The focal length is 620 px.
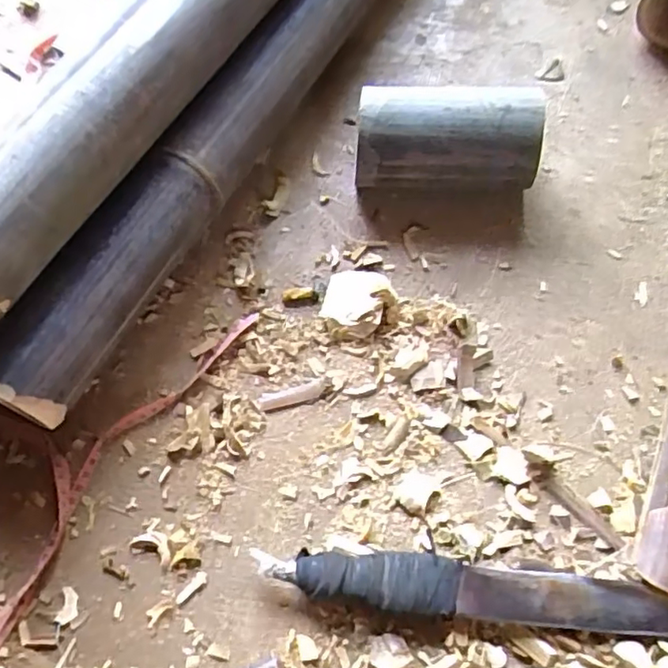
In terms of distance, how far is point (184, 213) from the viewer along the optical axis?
44.5cm

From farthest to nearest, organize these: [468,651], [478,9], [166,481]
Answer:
[478,9] → [166,481] → [468,651]

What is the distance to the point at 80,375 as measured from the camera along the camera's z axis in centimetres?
39.7

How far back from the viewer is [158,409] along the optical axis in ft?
1.500

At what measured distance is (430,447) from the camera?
1.456 ft

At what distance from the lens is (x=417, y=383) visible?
46.2 cm

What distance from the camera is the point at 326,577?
38.7 centimetres

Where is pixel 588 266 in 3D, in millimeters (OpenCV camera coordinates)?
(204, -54, 499)

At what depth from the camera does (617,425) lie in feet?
1.462

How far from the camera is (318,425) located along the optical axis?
45.3cm

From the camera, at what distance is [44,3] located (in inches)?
24.96

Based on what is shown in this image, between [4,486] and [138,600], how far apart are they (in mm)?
129

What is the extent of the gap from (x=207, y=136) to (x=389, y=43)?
244 mm

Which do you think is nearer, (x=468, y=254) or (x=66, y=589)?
(x=66, y=589)

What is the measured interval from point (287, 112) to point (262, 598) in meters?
0.390

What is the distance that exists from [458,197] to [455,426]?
0.629 ft

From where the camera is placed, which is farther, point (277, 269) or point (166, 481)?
point (277, 269)

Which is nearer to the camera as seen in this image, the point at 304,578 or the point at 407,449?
the point at 304,578

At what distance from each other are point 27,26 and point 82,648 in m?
0.579

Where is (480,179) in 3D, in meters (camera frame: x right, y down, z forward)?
(0.115, -0.122, 0.494)

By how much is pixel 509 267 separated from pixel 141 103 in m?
0.302

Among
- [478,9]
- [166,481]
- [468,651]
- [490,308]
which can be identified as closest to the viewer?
[468,651]

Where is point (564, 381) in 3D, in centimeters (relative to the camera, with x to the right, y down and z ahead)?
(17.2, 3.6, 46.1)
